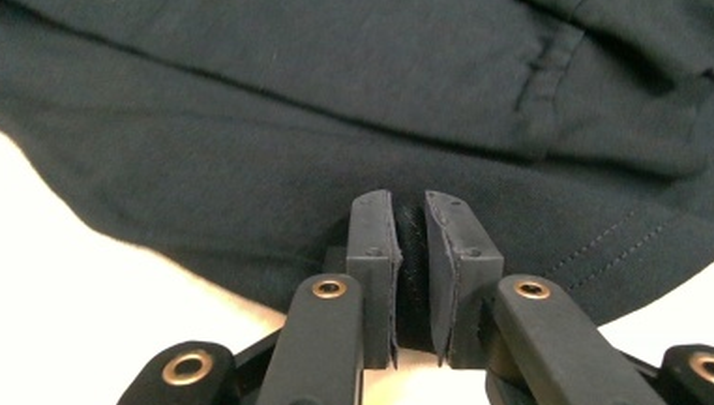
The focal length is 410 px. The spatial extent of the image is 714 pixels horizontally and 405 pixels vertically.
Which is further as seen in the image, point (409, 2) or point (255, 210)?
point (409, 2)

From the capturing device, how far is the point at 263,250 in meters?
0.100

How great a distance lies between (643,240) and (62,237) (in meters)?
0.152

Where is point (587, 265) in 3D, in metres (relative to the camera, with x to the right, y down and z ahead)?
(0.056, 0.015, 0.097)

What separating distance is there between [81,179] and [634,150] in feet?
0.511

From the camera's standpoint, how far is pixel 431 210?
0.093 metres

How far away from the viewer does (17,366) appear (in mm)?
112

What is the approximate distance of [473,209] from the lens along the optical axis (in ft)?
0.348

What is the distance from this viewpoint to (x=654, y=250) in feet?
0.332

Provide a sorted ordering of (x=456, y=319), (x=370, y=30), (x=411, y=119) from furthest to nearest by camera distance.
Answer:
1. (x=370, y=30)
2. (x=411, y=119)
3. (x=456, y=319)

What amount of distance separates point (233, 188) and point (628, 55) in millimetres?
152

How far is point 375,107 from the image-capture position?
12.7 cm

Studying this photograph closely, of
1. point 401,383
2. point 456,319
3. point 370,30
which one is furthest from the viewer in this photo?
point 370,30

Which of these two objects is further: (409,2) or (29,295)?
(409,2)

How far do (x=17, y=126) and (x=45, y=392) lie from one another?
7.3 centimetres

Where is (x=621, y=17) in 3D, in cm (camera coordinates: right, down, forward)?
(10.1, -7.1, 15.2)

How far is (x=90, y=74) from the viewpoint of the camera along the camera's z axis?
0.127 m

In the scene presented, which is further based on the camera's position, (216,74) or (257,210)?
(216,74)

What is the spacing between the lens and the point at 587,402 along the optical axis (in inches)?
1.87

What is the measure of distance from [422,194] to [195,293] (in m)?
0.062

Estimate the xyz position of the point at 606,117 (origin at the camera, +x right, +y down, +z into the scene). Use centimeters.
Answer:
(8.1, -2.8, 12.8)

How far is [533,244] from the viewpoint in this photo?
3.89 inches

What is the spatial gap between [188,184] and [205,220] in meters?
0.011
